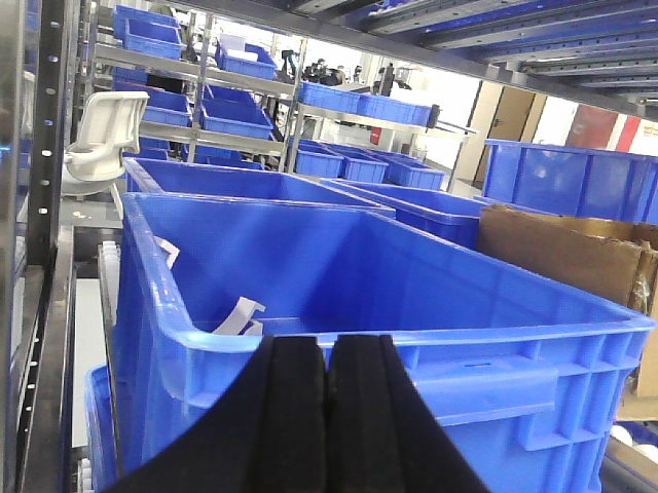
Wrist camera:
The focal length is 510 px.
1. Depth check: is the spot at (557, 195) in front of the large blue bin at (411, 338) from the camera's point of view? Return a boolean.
False
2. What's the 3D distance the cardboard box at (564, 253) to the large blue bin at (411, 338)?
The cardboard box at (564, 253) and the large blue bin at (411, 338) sit about 46.7 cm from each other.
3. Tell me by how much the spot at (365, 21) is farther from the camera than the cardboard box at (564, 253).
From the camera, the spot at (365, 21) is more distant than the cardboard box at (564, 253) by 40.7 cm.
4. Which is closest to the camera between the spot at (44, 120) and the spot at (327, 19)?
Between the spot at (327, 19) and the spot at (44, 120), the nearer to the camera turns out to be the spot at (44, 120).
